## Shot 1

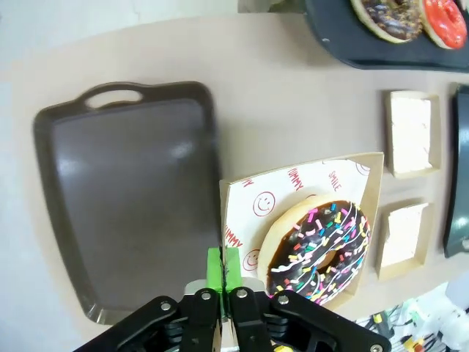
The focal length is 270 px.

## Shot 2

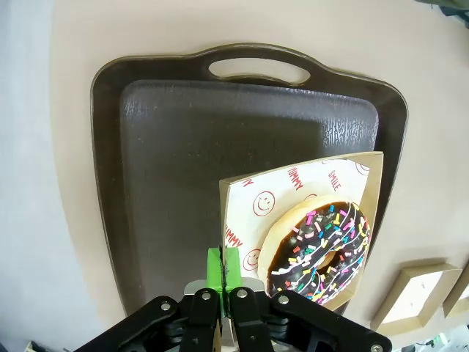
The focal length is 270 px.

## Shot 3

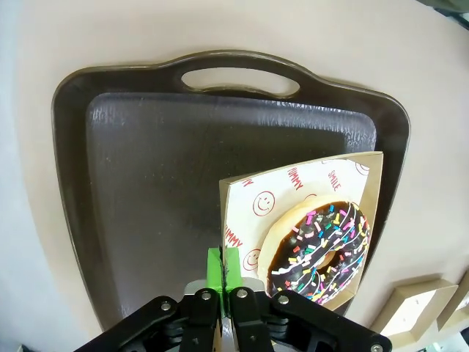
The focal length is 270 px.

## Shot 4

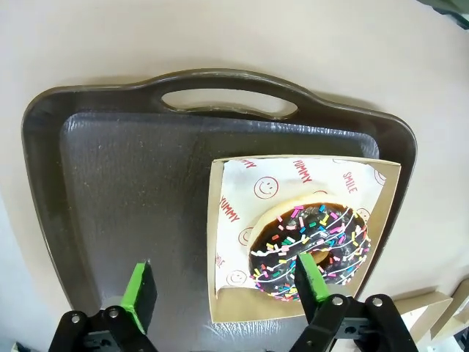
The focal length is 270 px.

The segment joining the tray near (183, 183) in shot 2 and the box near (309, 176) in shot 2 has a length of 13.6 centimetres.
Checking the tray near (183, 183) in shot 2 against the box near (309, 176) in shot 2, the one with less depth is the box.
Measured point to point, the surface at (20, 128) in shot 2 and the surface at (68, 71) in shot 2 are 10.7 centimetres apart.
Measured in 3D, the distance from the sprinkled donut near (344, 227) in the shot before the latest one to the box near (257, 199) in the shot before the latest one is 6.7 centimetres.
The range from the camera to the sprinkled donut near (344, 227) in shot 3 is 16.8 centimetres.
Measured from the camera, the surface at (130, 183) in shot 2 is 25.9 centimetres away.
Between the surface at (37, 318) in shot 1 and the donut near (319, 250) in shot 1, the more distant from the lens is the surface at (37, 318) in shot 1.
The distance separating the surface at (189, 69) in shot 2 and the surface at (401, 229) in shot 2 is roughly 31.3 centimetres.
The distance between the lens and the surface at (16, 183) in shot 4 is 18.5 centimetres.
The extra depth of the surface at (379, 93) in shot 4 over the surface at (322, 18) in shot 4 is 2.5 centimetres.
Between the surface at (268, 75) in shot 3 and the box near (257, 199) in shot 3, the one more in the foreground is the box near (257, 199) in shot 3.
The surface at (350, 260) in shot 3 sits 18.1 centimetres from the camera.
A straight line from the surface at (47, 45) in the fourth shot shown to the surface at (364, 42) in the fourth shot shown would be 23.6 centimetres long.
